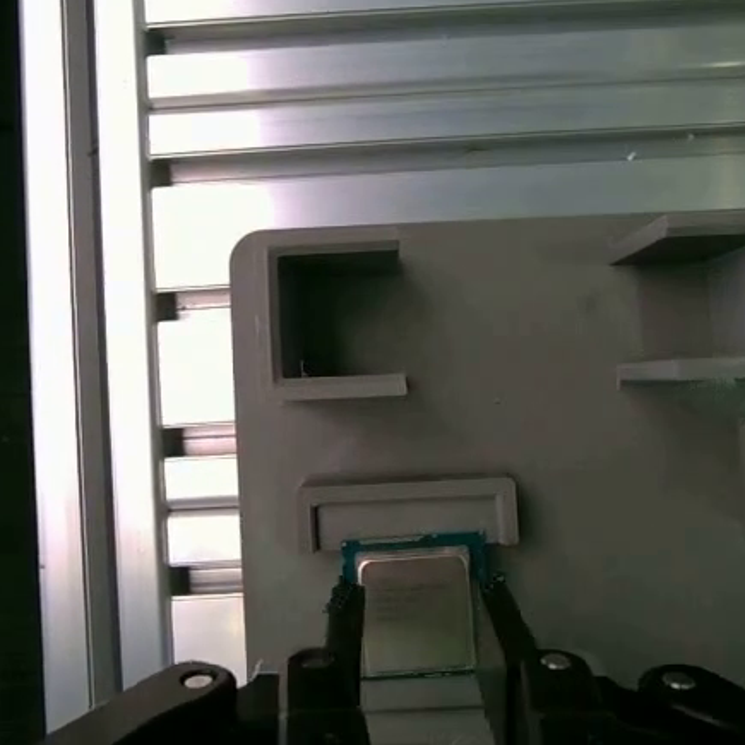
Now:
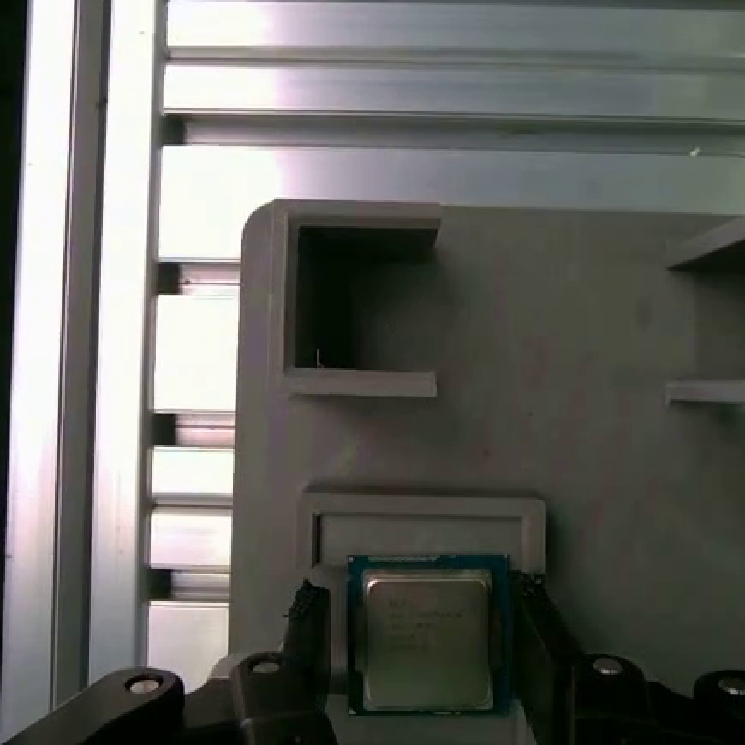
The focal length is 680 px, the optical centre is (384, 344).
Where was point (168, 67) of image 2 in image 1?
[151, 117]
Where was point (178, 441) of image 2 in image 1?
[187, 451]
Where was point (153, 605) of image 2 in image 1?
[175, 600]
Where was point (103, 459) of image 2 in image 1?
[120, 473]
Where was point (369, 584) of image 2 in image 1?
[361, 565]
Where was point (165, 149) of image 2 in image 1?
[154, 191]
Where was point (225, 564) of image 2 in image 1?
[236, 558]
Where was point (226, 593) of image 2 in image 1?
[239, 584]
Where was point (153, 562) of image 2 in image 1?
[172, 562]
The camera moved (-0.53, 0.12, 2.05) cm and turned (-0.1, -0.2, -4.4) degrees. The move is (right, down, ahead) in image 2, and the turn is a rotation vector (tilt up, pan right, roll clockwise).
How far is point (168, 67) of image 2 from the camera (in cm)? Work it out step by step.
Same point in image 1: (151, 117)
Lens distortion: small
Without the rotation = (151, 117) rotated by (0.1, 0.2, 4.4) degrees = (172, 99)
Parallax in y = 99 - 67 = 32 px
Pixels from centre = 99 - 344 = -245 px
Depth = (focal length * move down - pixels from centre * move ahead) / parallax = (680 * 0.12 - (-245) * 2.05) / 32 = (81.6 - (-502.25)) / 32 = 583.85 / 32 = 18.2 cm
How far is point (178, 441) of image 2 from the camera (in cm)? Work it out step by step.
Same point in image 1: (187, 451)
Lens distortion: small
Without the rotation = (187, 451) rotated by (0.1, 0.2, 4.4) degrees = (182, 434)
Parallax in y = 434 - 441 = -7 px, too small to triangulate
Estimated depth ≈ 17.9 cm
